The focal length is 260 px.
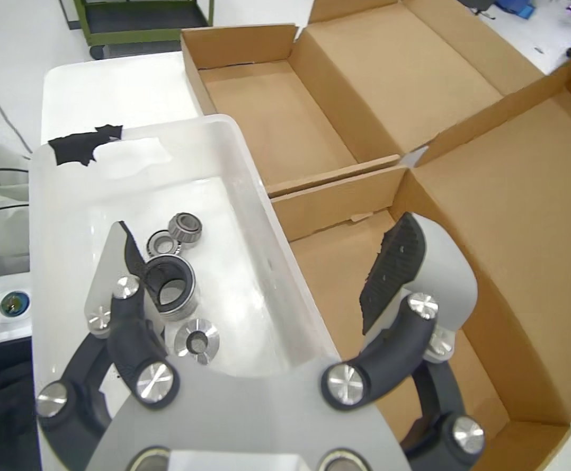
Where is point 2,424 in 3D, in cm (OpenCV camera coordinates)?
(-51.2, 35.2, 39.4)

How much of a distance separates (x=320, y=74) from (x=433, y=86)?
0.573 ft

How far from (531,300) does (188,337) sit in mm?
331

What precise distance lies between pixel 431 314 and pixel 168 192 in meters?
0.31

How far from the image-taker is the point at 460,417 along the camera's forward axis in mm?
71

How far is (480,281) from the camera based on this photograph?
0.926ft

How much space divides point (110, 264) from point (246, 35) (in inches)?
17.82

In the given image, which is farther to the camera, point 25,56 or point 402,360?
point 25,56

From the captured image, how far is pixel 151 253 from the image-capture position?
26.2 centimetres

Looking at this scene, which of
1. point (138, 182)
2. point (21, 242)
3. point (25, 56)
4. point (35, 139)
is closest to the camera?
point (138, 182)

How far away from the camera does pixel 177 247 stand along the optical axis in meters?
0.27

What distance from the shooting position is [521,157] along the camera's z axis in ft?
0.91

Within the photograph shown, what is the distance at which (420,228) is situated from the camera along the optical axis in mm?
92

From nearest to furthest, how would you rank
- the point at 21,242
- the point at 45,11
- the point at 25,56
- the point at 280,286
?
the point at 280,286
the point at 21,242
the point at 25,56
the point at 45,11

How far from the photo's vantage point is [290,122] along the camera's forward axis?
39.3 cm

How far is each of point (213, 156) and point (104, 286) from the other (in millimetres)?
248

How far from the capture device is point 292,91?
0.42 m

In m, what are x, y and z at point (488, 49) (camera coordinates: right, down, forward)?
(0.319, -0.288, 0.365)

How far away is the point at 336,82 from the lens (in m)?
0.38

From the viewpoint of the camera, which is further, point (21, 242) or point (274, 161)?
point (21, 242)

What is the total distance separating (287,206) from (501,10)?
483.9 centimetres

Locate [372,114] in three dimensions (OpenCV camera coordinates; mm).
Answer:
(122, -171, 349)

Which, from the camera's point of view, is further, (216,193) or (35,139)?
(35,139)
